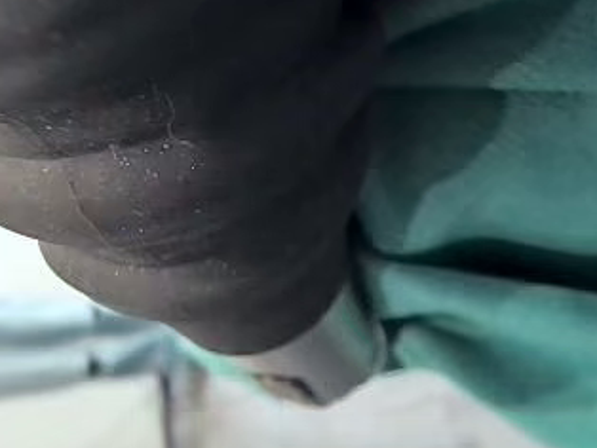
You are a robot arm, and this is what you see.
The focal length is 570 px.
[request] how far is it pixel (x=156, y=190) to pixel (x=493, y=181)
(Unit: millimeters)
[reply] 50
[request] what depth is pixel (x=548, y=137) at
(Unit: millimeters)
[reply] 80
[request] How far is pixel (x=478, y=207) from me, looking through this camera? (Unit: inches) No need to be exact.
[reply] 4
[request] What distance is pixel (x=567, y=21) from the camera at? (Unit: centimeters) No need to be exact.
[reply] 7
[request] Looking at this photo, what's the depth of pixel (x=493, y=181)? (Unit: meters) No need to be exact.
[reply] 0.09
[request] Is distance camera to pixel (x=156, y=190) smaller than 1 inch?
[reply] No.
